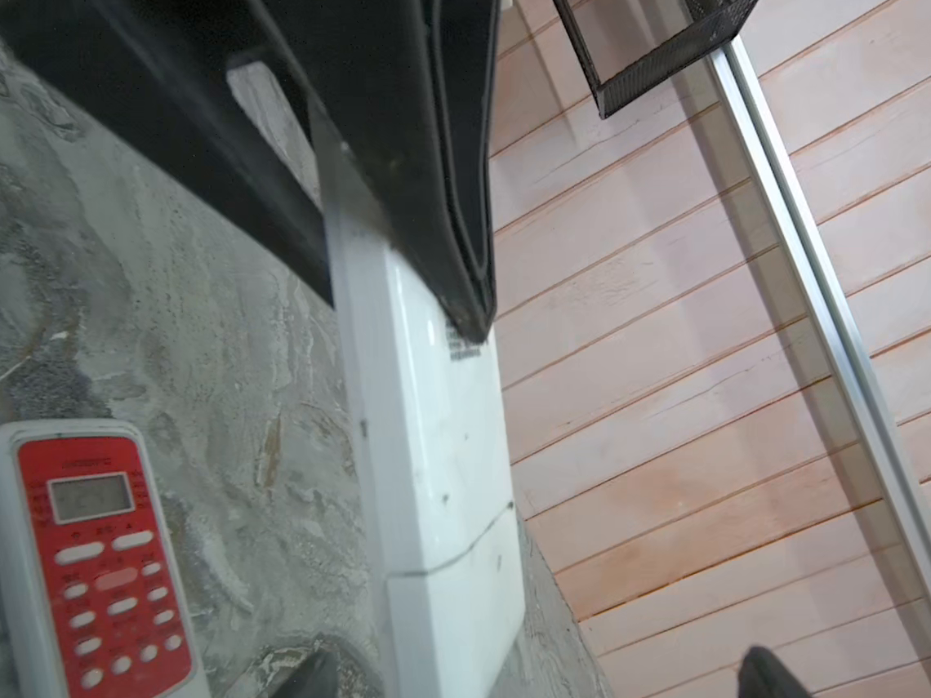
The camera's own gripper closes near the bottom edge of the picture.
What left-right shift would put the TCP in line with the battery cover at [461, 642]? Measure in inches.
left: 0.5 in

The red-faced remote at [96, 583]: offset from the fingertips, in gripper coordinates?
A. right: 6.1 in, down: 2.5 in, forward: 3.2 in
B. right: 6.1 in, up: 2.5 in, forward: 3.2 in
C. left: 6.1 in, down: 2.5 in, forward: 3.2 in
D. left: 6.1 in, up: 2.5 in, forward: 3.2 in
C

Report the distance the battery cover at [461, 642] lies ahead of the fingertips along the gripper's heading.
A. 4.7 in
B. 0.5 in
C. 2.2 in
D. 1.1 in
B

